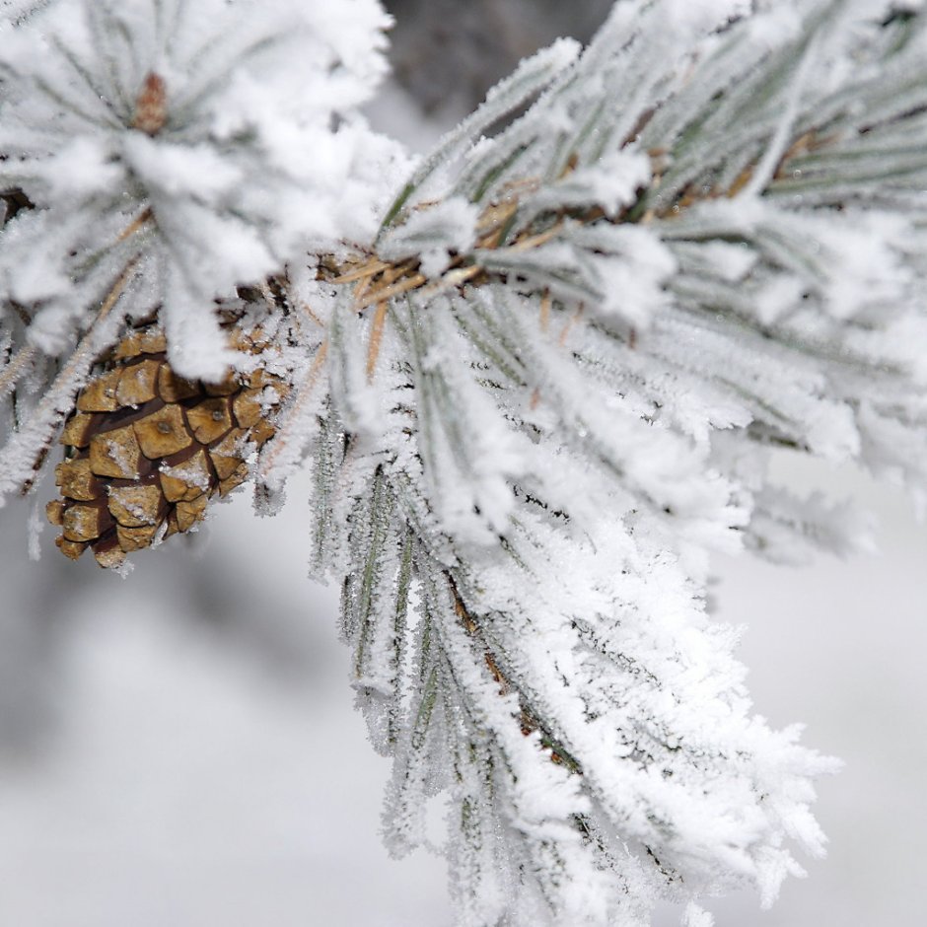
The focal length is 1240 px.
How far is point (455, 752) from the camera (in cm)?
19.7
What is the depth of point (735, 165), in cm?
15.9
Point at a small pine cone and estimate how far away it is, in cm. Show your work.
Location: (155, 448)
Endpoints: (56, 540), (265, 345)
Apparent size = √((265 - 56)² + (540 - 345)²) = 286 px
True size ≈ 4.4 cm
Depth = focal length × true size / apparent size = 1240 × 4.4 / 286 = 19.1 cm
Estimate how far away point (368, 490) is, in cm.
19.4
